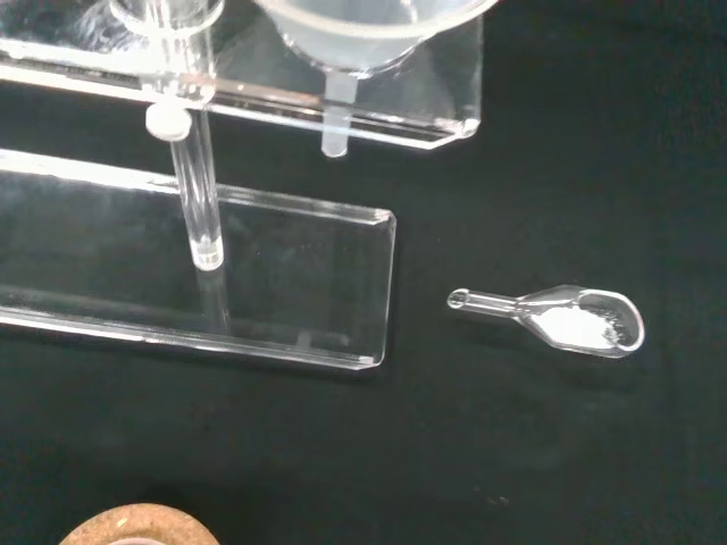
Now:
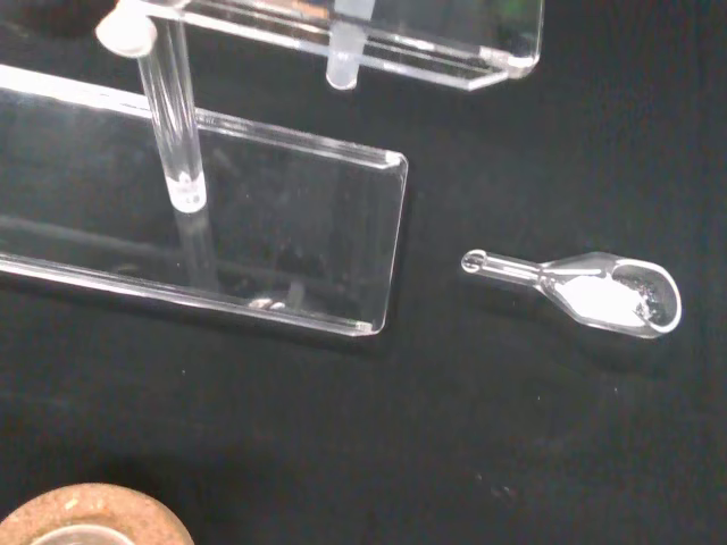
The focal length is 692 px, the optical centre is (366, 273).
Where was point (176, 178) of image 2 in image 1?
[199, 242]
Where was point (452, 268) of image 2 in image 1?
[441, 305]
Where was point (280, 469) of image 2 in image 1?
[298, 489]
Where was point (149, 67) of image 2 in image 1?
[179, 150]
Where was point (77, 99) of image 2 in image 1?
[110, 181]
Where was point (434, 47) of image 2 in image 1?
[402, 119]
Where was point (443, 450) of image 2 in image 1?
[442, 465]
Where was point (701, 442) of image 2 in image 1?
[673, 448]
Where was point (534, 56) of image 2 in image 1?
[475, 121]
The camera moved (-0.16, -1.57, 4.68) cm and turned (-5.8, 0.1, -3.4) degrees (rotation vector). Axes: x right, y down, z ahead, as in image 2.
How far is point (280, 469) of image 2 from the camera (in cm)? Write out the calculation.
Match in image 1: (298, 489)
Lens distortion: small
With the camera's turn undone = (298, 489) rotated by (5.8, -0.1, 3.4) degrees = (288, 410)
Shift in y = 410 - 469 = -59 px
Pixels from centre = 410 - 273 = 137 px
Depth = (focal length * move down - pixels from centre * move ahead) / shift = (692 * (-1.57) - 137 * 4.68) / (-59) = (-1086.44 - 641.16) / (-59) = -1727.6 / (-59) = 29.3 cm
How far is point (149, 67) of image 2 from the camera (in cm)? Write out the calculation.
Match in image 1: (179, 150)
Lens distortion: small
With the camera's turn undone = (179, 150) rotated by (5.8, -0.1, 3.4) degrees = (183, 65)
Shift in x = 183 - 149 = 34 px
Pixels from centre = 183 - 366 = -183 px
Depth = (focal length * move right - pixels from centre * move ahead) / shift = (692 * (-0.16) - (-183) * 4.68) / 34 = (-110.72 - (-856.44)) / 34 = 745.72 / 34 = 21.9 cm
